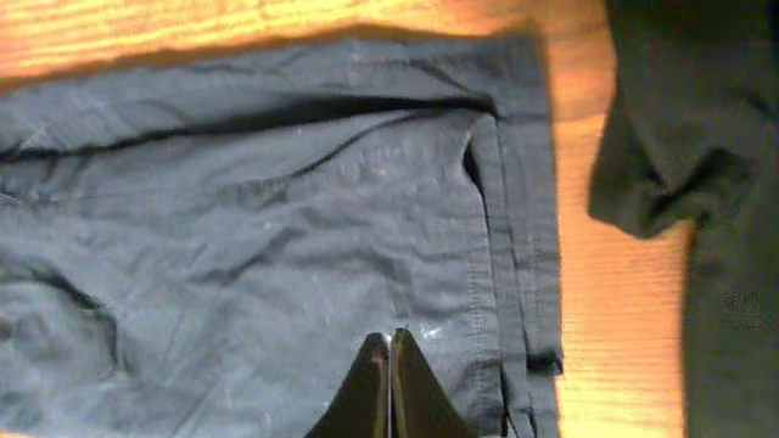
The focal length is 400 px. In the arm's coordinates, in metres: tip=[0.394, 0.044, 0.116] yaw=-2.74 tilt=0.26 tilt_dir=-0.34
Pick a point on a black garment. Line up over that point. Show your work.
Black garment: pixel (688, 159)
Where the gripper would land: (431, 223)
Gap right in the picture ~ 0.108 m
Gap up in the picture ~ 0.040 m
Picture right, in the arm's axes = (cos(yaw), sin(yaw)) = (cos(-2.74), sin(-2.74)) = (-0.920, -0.391)
Picture up, in the arm's axes = (-sin(yaw), cos(yaw)) = (0.391, -0.920)
Move = gap right * picture right + gap up * picture up = 0.108 * (-0.920, -0.391) + 0.040 * (0.391, -0.920) = (-0.084, -0.079) m
New position = tip + move = (0.394, 0.044) + (-0.084, -0.079) = (0.310, -0.035) m
Distance to move = sqrt((-0.084)**2 + (-0.079)**2) = 0.115 m
Already lined up (within 0.02 m)? 0.115 >= 0.02, so no
